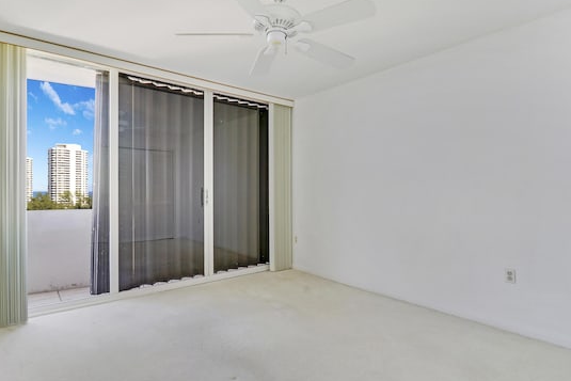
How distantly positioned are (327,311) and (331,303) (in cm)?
22

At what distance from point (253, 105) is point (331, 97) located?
42.4 inches

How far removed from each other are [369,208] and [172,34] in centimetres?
260

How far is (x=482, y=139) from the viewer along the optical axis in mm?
2838

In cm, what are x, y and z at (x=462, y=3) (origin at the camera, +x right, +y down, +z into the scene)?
(121, -127, 231)

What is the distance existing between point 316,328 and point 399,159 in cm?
191

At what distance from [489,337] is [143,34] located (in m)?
3.66

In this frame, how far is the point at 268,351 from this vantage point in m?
2.26

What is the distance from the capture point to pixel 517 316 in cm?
260

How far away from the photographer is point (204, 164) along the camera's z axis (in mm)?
4009

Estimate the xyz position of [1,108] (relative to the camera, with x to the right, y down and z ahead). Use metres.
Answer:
(-2.33, -0.67, 2.68)

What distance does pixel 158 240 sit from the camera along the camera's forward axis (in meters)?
3.62

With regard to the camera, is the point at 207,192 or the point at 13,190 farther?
the point at 207,192

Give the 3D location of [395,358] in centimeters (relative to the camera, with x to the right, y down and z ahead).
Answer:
(74, 113, 218)

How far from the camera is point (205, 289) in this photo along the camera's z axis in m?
3.71

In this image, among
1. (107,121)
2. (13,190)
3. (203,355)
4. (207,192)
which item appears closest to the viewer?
(203,355)

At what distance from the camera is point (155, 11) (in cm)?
237

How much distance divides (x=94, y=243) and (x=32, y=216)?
1017 mm

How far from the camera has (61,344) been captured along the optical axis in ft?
7.70

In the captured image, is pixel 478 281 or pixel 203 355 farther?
pixel 478 281

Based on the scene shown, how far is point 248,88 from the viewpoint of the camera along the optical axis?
4.17 metres

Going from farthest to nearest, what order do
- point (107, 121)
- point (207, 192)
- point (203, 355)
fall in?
point (207, 192) > point (107, 121) > point (203, 355)

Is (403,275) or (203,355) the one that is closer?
(203,355)
